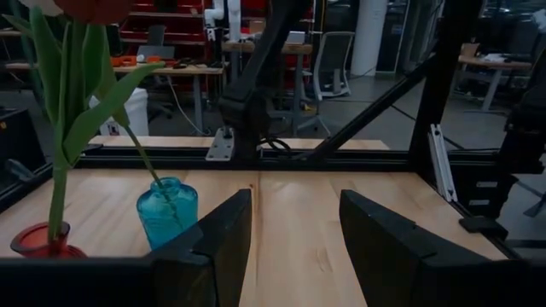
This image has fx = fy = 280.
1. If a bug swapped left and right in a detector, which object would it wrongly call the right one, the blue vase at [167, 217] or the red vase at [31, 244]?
The red vase.
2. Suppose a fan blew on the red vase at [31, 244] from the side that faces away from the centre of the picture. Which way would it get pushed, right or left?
Right.
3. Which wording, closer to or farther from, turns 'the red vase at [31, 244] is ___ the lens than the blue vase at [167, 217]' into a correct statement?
Closer to.
